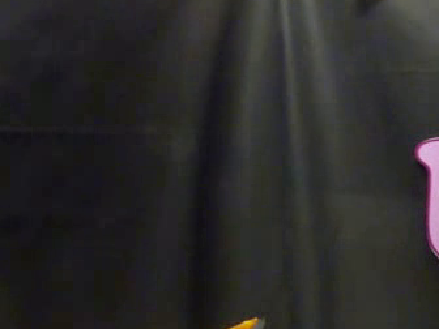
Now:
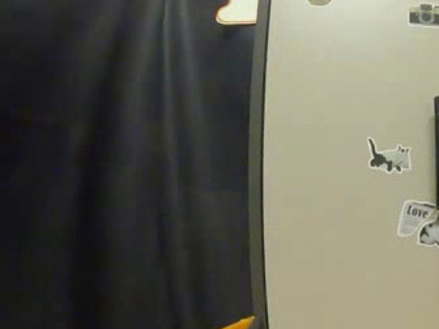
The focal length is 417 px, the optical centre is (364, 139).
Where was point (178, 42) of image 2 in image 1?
[300, 19]
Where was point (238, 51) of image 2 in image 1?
[380, 27]
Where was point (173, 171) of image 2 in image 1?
[301, 178]
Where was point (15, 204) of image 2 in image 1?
[99, 256]
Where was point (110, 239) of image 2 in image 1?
[226, 270]
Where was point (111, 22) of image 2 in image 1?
out of view
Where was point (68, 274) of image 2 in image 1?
[176, 328]
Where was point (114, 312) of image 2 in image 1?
out of view
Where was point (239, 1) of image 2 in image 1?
out of view
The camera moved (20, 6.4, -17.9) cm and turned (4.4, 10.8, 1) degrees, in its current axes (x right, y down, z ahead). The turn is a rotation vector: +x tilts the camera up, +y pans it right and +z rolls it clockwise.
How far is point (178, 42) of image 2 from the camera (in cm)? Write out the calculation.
Match in image 1: (300, 19)
Lens distortion: too large to triangulate
Depth ≈ 100.9 cm
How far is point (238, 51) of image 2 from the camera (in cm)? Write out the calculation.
Match in image 1: (380, 27)
Lens distortion: too large to triangulate
Depth ≈ 102.1 cm
